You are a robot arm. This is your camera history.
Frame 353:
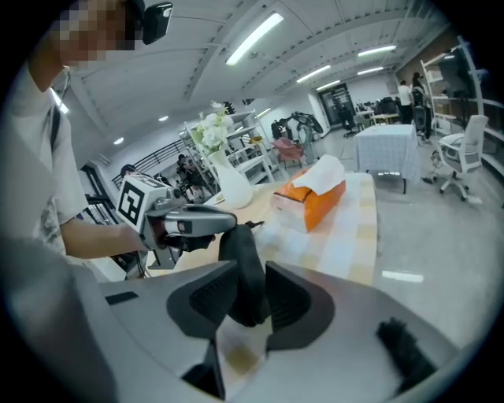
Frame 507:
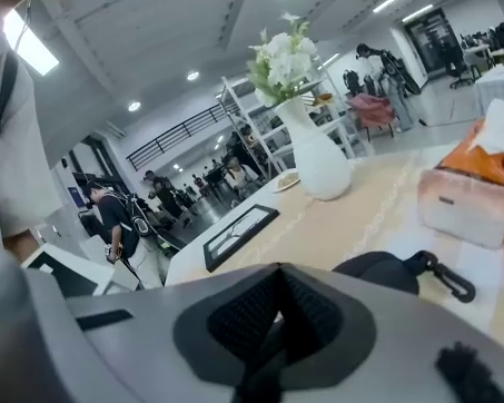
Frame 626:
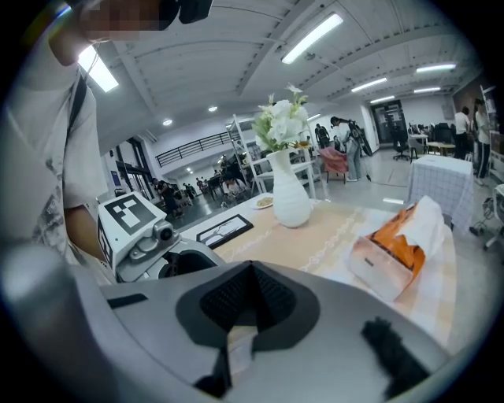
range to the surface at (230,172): 2.791 m
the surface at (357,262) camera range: 0.127 m
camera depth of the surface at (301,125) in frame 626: 0.204 m
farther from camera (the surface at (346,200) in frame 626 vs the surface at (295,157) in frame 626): the surface at (295,157) in frame 626
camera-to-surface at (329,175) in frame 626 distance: 2.888 m
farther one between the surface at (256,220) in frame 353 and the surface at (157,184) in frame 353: the surface at (256,220) in frame 353
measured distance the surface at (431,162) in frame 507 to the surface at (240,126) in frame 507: 2.603 m
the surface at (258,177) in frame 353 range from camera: 2.954 m
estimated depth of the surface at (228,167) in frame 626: 2.785 m
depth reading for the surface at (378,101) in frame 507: 1.979 m
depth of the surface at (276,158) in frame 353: 3.371 m
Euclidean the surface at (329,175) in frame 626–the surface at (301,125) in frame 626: 3.385 m
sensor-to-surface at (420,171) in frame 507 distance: 0.184 m
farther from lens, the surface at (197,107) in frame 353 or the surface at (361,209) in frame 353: the surface at (197,107) in frame 353
